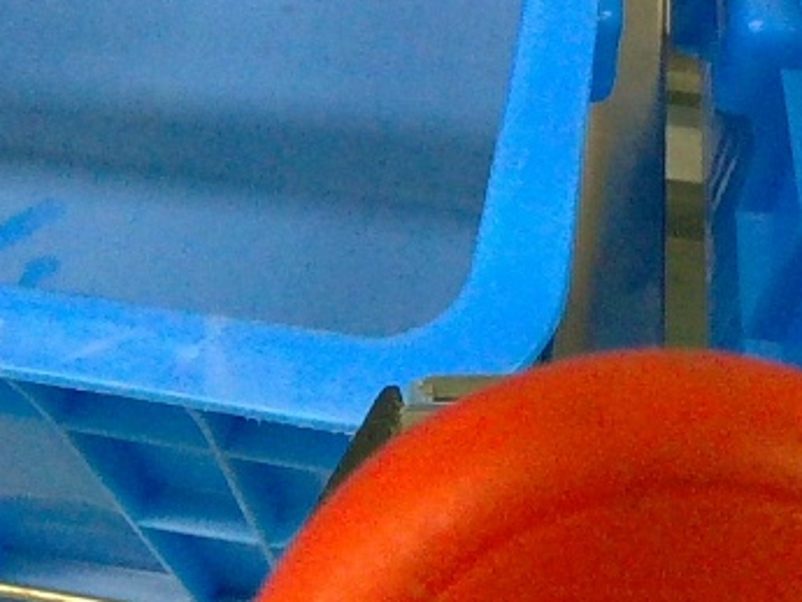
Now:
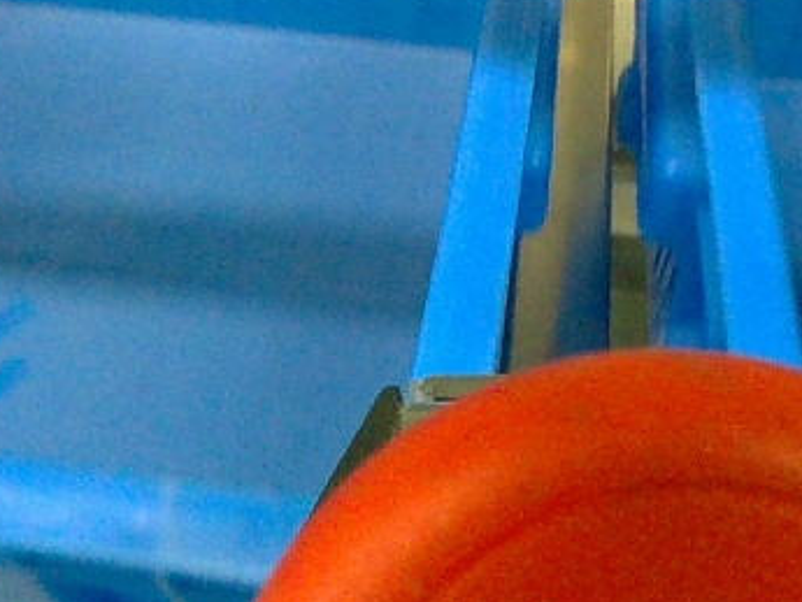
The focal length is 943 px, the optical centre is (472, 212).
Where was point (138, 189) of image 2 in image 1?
[169, 89]
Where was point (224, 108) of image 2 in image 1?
[258, 8]
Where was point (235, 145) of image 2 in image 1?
[270, 45]
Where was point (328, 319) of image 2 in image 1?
[368, 221]
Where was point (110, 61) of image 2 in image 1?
out of view
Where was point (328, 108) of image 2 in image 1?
[367, 9]
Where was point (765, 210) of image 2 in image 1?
out of view
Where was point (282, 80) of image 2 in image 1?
out of view
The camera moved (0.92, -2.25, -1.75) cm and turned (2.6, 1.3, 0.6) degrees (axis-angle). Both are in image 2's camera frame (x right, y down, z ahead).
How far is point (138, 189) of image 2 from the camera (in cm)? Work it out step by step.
Match in image 1: (169, 89)
Lens distortion: small
Without the rotation = (169, 89) rotated by (-2.6, -1.3, -0.6) degrees = (146, 135)
Disparity in y = 135 − 189 = -54 px
Pixels from centre = 135 − 212 = -77 px
Depth = (focal length × move down − pixels from centre × move ahead) / disparity = (943 × (-2.25) − (-77) × (-1.75)) / (-54) = (-2121.75 − 134.75) / (-54) = -2256.5 / (-54) = 41.8 cm
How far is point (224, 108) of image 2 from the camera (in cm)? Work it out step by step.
Match in image 1: (258, 8)
Lens distortion: small
Without the rotation = (258, 8) rotated by (-2.6, -1.3, -0.6) degrees = (235, 54)
Disparity in y = 54 − 108 = -54 px
Pixels from centre = 54 − 212 = -158 px
Depth = (focal length × move down − pixels from centre × move ahead) / disparity = (943 × (-2.25) − (-158) × (-1.75)) / (-54) = (-2121.75 − 276.5) / (-54) = -2398.25 / (-54) = 44.4 cm
